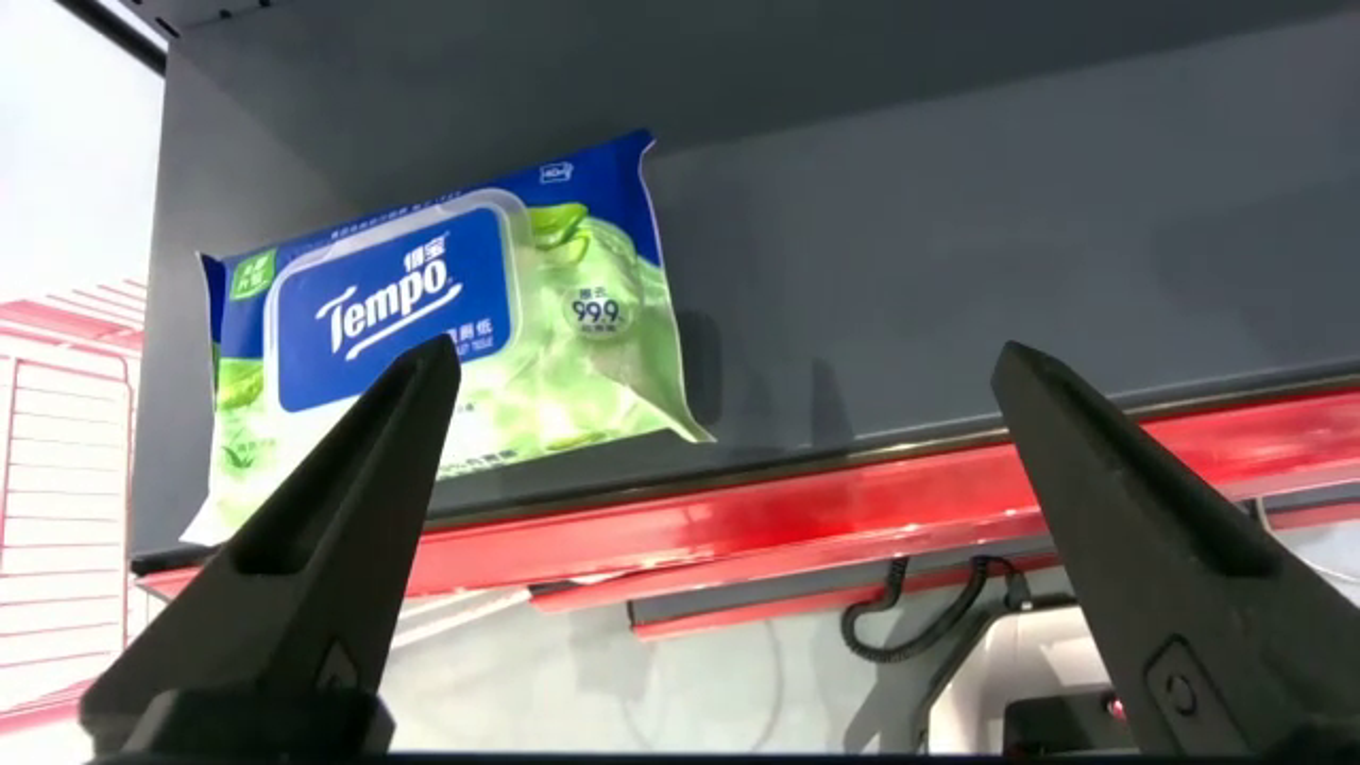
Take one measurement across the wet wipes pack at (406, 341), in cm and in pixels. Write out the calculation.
Physical size ≈ 17.6 cm
Edges: (216, 382), (665, 287)
Apparent size = √((665 - 216)² + (382 - 287)²) = 459 px
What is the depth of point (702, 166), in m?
0.287
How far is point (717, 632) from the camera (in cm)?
113.3
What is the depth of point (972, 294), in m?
0.256
